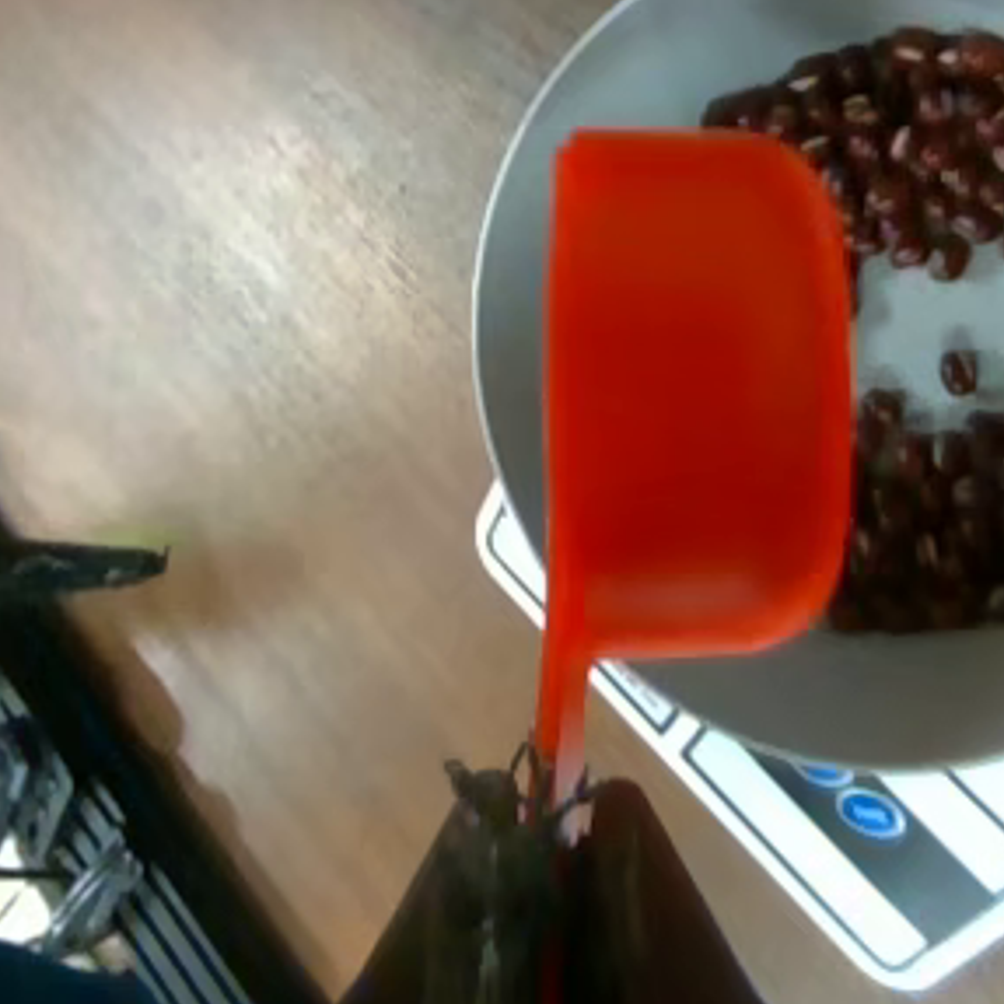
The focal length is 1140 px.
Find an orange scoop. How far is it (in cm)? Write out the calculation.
Location: (697, 309)
Edges: (550, 464), (847, 472)
Apparent size = sqrt((847 - 550)^2 + (472 - 464)^2) = 297 px
True size ≈ 2.5 cm
Depth = focal length * true size / apparent size = 1140 * 2.5 / 297 = 9.6 cm
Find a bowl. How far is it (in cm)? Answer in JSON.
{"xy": [883, 701], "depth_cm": 17.5}
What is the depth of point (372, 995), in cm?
6.0
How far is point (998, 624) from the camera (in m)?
0.18
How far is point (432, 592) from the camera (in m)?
0.34
